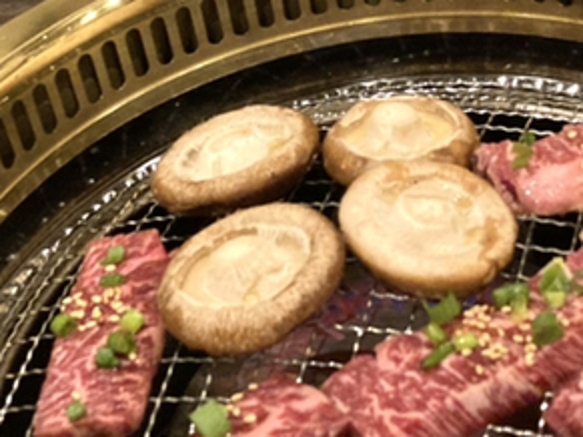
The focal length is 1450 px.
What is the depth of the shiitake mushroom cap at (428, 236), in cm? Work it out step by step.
Edges: (339, 227), (517, 227)
Actual size ≈ 5.4 cm
Size in the image = 517 - 339 = 178 px
Depth = focal length * actual size / size in the image = 1450 * 5.4 / 178 = 44.0 cm
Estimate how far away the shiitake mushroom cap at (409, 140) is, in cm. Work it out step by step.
Edges: (322, 151), (474, 125)
Actual size ≈ 5.0 cm
Size in the image = sqrt((474 - 322)^2 + (151 - 125)^2) = 154 px
Depth = focal length * actual size / size in the image = 1450 * 5.0 / 154 = 47.1 cm
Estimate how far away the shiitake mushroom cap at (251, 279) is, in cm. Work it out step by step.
Edges: (161, 280), (340, 279)
Actual size ≈ 5.3 cm
Size in the image = sqrt((340 - 161)^2 + (280 - 279)^2) = 179 px
Depth = focal length * actual size / size in the image = 1450 * 5.3 / 179 = 42.9 cm
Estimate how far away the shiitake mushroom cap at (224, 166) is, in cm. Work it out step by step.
Edges: (151, 182), (319, 137)
Actual size ≈ 5.6 cm
Size in the image = sqrt((319 - 151)^2 + (182 - 137)^2) = 174 px
Depth = focal length * actual size / size in the image = 1450 * 5.6 / 174 = 46.7 cm
